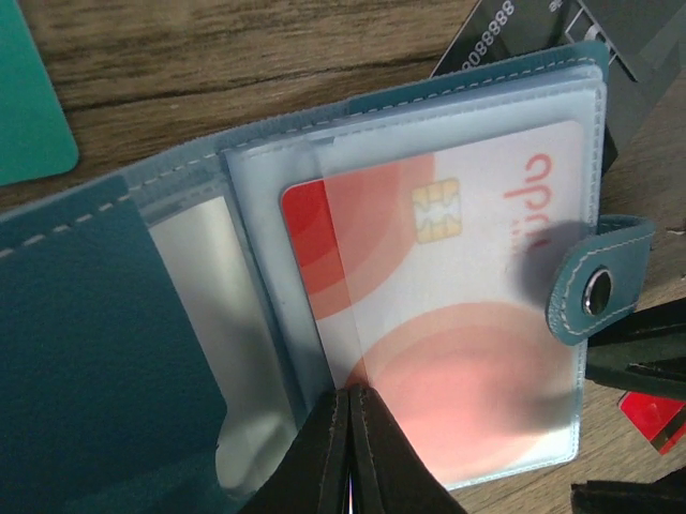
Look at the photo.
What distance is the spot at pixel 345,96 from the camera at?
76 mm.
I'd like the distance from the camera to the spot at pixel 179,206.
68 mm.
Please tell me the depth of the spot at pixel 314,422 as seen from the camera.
74 mm.
